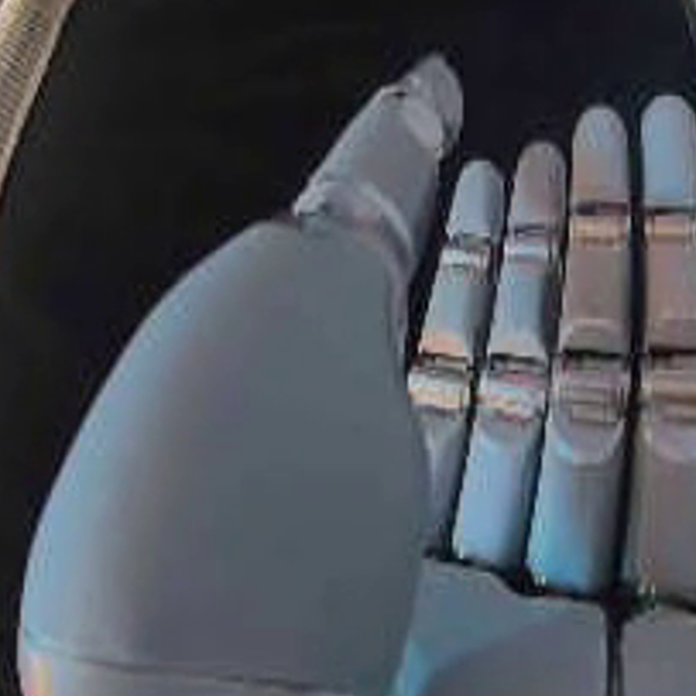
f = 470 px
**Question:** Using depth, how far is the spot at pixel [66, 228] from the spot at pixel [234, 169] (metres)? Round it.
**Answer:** ~0.50 meters

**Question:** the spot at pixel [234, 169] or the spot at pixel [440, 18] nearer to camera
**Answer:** the spot at pixel [440, 18]

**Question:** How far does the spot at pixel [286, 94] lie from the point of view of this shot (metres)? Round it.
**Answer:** ~0.73 meters

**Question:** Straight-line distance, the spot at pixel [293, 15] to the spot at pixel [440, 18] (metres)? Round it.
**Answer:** ~0.29 meters

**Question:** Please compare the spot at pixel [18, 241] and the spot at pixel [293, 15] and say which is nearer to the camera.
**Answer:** the spot at pixel [293, 15]

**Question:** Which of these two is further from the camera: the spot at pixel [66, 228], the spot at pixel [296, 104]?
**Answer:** the spot at pixel [66, 228]

